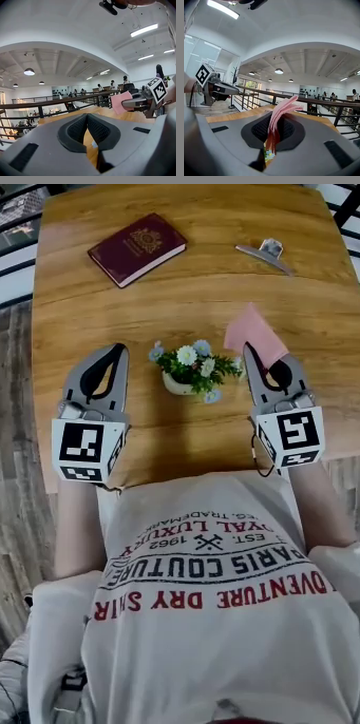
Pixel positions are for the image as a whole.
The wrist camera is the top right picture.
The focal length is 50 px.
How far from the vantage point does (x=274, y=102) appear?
3.531 feet

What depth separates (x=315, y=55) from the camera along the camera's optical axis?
2329 millimetres

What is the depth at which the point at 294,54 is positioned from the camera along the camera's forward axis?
9.644ft

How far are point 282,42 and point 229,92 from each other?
57.76 inches

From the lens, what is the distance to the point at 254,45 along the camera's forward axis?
175.6 centimetres

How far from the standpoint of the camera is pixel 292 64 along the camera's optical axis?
4.201 meters

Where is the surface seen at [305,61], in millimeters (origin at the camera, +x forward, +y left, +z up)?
(3281, -2605, 2092)

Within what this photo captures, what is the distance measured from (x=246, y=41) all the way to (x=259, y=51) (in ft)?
4.893

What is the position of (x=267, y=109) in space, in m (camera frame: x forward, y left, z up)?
(0.722, 0.064, -0.304)

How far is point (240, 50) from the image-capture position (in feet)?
6.188

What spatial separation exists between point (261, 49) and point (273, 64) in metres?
3.436

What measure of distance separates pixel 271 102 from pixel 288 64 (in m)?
4.131

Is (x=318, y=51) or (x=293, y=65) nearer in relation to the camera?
(x=318, y=51)

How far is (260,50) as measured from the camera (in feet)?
4.718

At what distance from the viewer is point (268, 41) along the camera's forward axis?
1.312 meters

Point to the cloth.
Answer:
(280, 113)

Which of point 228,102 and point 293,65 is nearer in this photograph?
point 228,102

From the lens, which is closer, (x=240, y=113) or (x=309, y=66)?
(x=240, y=113)
